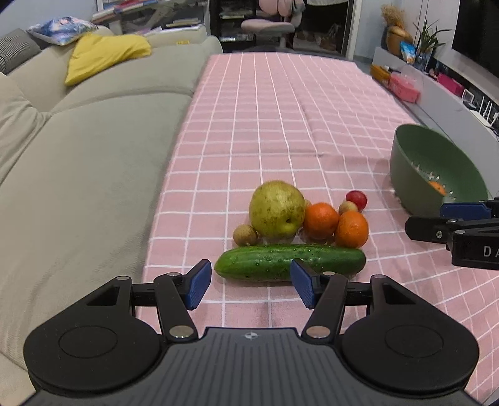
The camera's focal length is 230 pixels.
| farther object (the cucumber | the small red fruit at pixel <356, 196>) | small red fruit |
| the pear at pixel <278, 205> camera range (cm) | 23.1 |
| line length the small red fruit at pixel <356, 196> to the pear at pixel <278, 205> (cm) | 12.9 |
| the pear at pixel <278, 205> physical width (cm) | 5.9 |
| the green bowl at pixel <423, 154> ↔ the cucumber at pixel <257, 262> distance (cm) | 37.7 |
